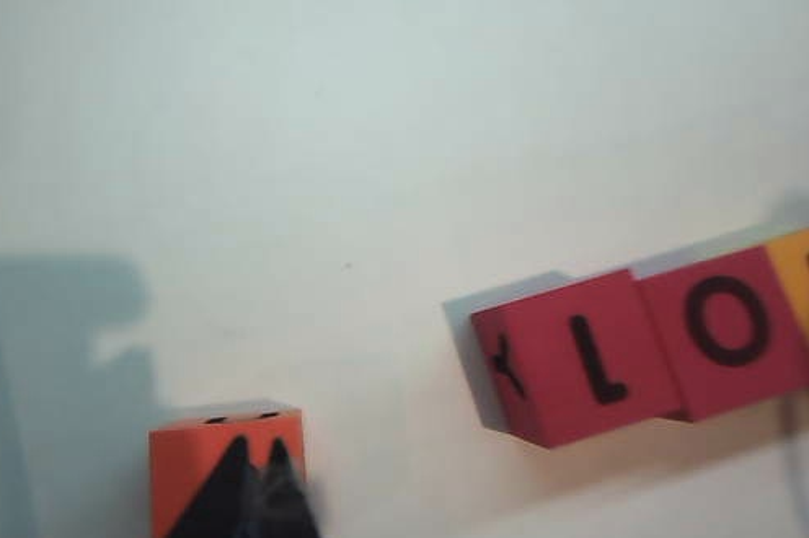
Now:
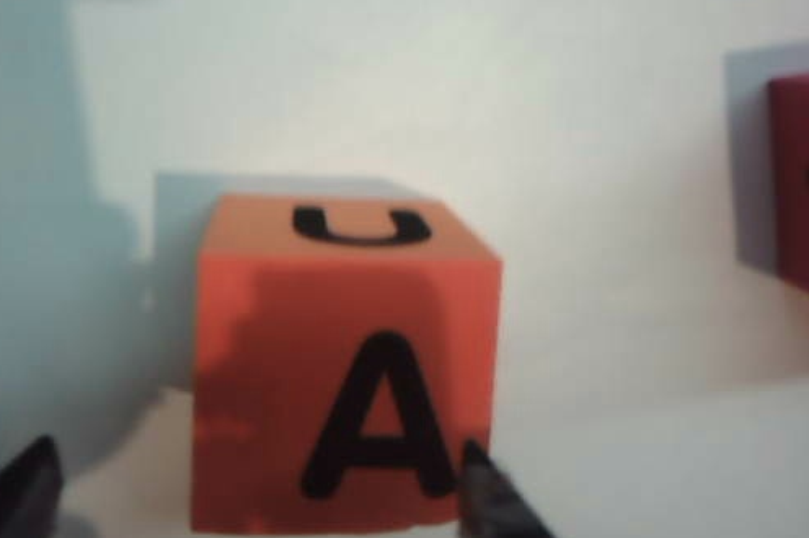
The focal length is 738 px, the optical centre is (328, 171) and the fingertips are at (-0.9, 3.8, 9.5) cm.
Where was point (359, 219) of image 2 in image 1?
[240, 416]
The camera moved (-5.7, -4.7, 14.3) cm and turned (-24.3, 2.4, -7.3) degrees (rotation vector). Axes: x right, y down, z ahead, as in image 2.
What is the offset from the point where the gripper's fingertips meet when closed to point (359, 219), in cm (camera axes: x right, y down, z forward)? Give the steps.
Match in image 1: (240, 416)
Lens distortion: small
Without the rotation = (240, 416) rotated by (24.3, -2.4, 7.3) degrees = (203, 81)
Shift in x = 203 - 359 = -156 px
Pixels from centre = 203 - 328 = -125 px
Depth = (focal length * move right - pixels from centre * move ahead) / shift = (738 * (-5.7) - (-125) * 14.3) / (-156) = (-4206.6 - (-1787.5)) / (-156) = -2419.1 / (-156) = 15.5 cm
Right of the camera = (x - centre x) * depth / focal length = (359 - 328) * 15.5 / 738 = 0.7 cm
Down from the camera = (y - centre y) * depth / focal length = (219 - 171) * 15.5 / 738 = 1.0 cm
Offset = (right, down, depth) - fingertips = (0.7, 1.0, 15.5) - (-0.9, 3.8, 9.5) = (1.6, -2.8, 6.0) cm
Would closing now pinch that exact spot? no
